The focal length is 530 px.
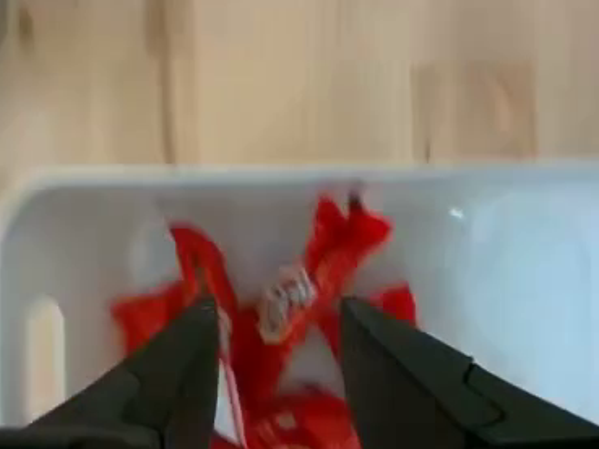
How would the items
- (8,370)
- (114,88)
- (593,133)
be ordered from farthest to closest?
(114,88)
(593,133)
(8,370)

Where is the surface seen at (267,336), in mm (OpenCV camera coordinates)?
(-13, 41, 194)

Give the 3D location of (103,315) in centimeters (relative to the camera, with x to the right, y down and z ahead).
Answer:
(-7.8, 3.6, 19.9)

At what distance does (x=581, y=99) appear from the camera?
0.204 meters

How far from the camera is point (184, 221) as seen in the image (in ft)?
0.710

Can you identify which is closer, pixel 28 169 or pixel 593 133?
pixel 593 133

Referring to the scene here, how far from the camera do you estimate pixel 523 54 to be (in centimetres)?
20.6

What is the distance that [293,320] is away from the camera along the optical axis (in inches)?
7.44

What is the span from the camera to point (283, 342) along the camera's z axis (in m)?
0.192

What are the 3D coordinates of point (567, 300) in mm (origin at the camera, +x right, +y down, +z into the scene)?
(96, 28, 204)

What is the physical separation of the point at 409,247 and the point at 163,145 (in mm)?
111

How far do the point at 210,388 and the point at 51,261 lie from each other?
106 mm

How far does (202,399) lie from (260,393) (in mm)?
123

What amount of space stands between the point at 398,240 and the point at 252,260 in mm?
58

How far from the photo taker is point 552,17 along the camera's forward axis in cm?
20.5

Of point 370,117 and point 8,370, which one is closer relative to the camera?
point 8,370

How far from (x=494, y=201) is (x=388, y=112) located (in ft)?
0.170

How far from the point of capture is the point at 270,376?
0.196 m

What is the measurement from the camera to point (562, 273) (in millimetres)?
204

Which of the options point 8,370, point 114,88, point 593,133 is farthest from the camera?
point 114,88

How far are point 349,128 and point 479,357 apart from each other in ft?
0.330

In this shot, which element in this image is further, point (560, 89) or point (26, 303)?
point (560, 89)

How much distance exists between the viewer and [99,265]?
0.198 metres
